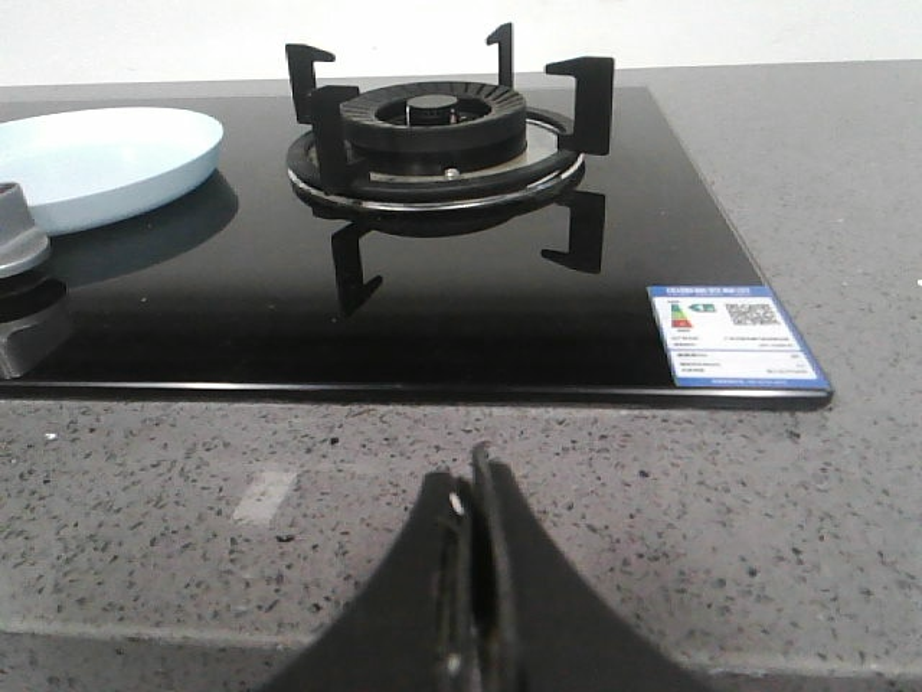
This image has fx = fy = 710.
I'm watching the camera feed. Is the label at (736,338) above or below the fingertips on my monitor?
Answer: above
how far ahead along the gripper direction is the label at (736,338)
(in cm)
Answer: approx. 13.1 centimeters
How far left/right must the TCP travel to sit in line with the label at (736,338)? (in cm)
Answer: 9.2 centimeters to the right
